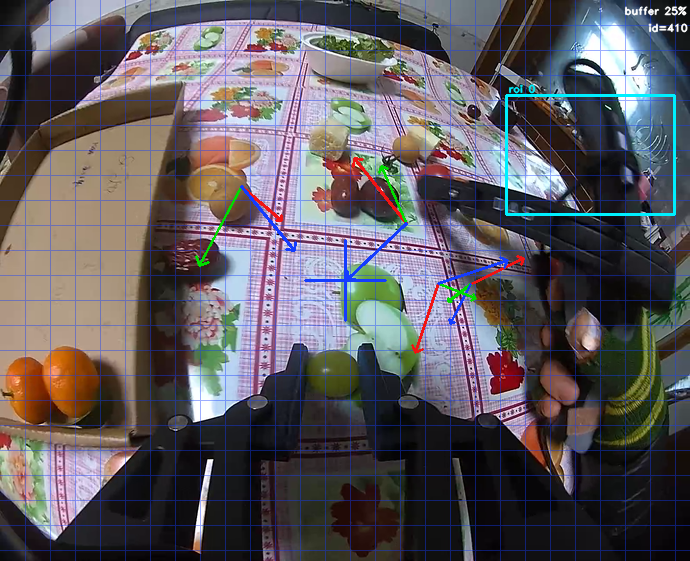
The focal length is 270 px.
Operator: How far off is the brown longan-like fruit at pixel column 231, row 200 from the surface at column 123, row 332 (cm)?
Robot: 9.8 centimeters
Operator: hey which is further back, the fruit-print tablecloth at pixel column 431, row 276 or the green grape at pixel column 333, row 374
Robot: The fruit-print tablecloth
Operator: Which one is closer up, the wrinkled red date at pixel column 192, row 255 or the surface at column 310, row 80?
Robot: The wrinkled red date at pixel column 192, row 255
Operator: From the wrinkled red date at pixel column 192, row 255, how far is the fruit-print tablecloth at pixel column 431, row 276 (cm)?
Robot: 14.9 centimeters
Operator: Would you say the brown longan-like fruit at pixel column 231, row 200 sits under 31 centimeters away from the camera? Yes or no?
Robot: Yes
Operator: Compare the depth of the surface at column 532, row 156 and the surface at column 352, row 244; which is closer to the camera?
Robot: The surface at column 352, row 244
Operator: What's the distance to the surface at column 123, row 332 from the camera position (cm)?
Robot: 10.8 centimeters
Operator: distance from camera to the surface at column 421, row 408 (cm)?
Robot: 7.4 centimeters
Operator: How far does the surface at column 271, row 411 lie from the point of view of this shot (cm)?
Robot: 7.7 centimeters
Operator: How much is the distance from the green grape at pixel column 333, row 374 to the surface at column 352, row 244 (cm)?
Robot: 9.0 centimeters
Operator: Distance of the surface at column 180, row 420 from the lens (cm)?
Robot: 6.5 centimeters
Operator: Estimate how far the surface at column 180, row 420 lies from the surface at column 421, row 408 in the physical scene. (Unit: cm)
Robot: 7.6 centimeters
